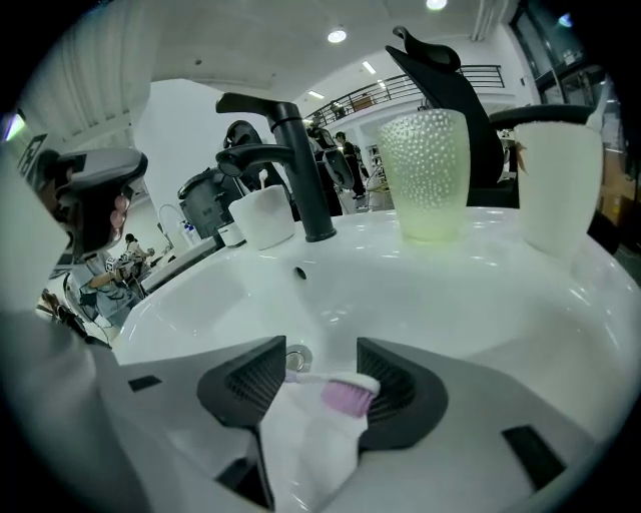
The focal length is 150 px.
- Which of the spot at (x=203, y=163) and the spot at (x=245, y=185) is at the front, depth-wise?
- the spot at (x=245, y=185)
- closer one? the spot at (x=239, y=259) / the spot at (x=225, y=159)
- the spot at (x=225, y=159)
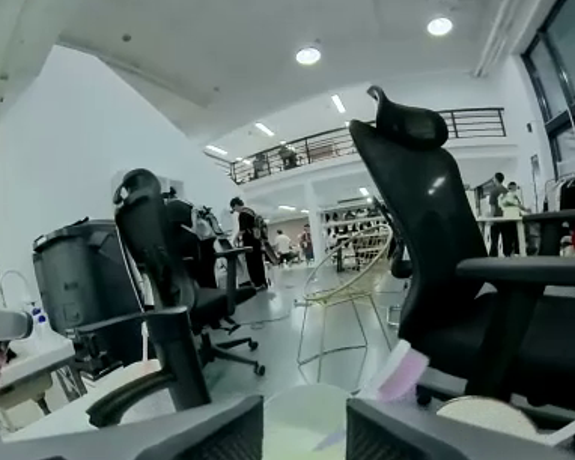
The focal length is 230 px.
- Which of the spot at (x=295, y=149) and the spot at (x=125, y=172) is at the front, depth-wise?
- the spot at (x=125, y=172)
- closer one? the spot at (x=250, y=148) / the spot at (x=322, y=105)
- the spot at (x=322, y=105)
